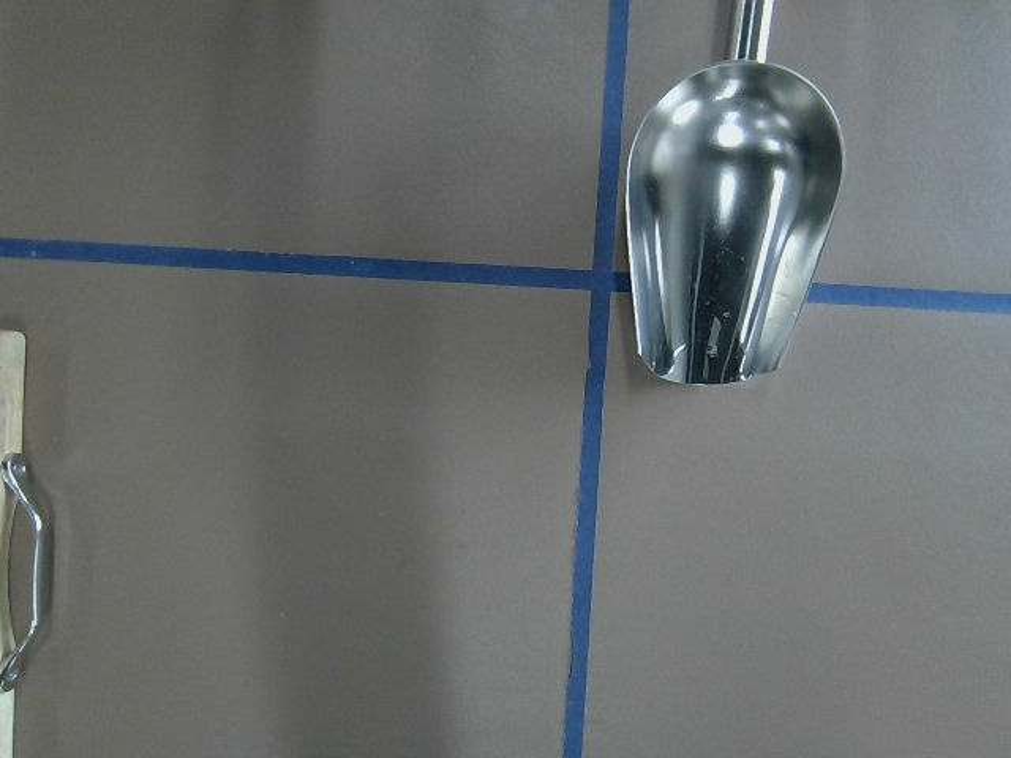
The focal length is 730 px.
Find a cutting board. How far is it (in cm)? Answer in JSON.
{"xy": [10, 397], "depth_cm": 36.1}
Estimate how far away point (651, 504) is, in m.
0.369
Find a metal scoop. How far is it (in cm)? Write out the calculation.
Pixel: (735, 237)
Edge pixels: (627, 172), (833, 213)
Size in pixels = √((833 - 627)² + (213 - 172)²) = 210 px
Physical size ≈ 9.4 cm
Distance = focal length × physical size / size in pixels = 730 × 9.4 / 210 = 32.7 cm
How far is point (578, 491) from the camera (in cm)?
36.9
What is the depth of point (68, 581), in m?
0.371
